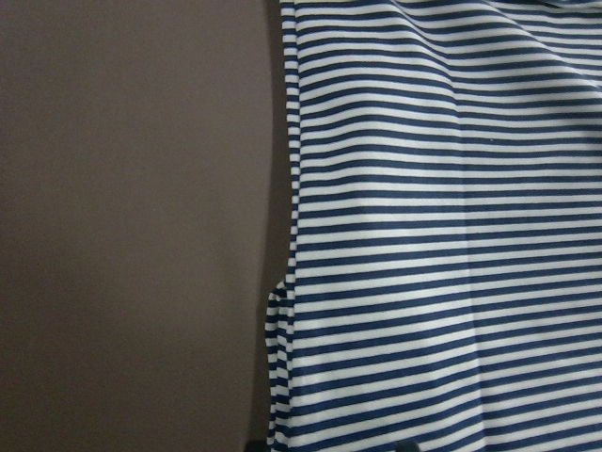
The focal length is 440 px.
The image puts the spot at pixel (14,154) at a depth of 173 mm.
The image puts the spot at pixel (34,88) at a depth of 179 mm.
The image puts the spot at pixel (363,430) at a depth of 172 mm.
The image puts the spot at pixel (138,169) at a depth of 182 mm.
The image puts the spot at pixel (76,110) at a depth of 181 mm.
